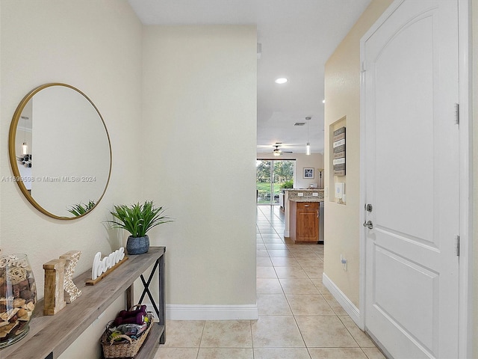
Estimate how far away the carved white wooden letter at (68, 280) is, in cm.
115.1
